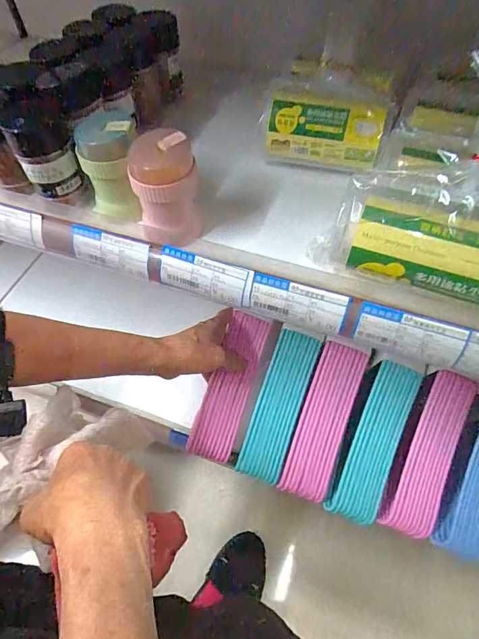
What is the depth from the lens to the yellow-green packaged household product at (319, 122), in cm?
38.1
